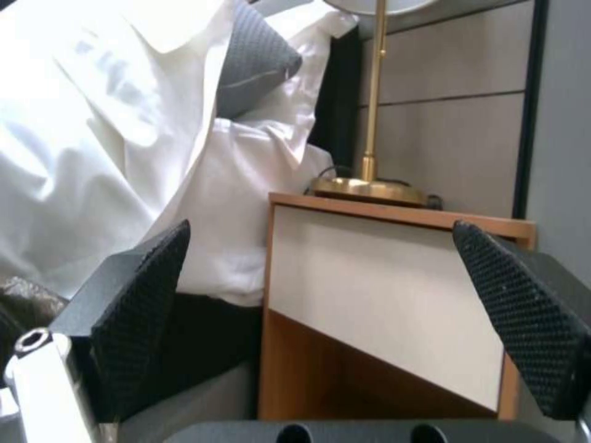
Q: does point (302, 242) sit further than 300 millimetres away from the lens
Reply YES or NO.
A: YES
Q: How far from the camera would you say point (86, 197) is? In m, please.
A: 0.268 metres.
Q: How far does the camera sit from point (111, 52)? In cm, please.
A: I'd say 27.5 centimetres.
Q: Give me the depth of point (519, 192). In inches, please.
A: The depth is 20.6 inches.
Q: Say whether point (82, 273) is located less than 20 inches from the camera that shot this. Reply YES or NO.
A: YES
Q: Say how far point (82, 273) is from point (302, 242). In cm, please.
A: Just about 29.3 centimetres.
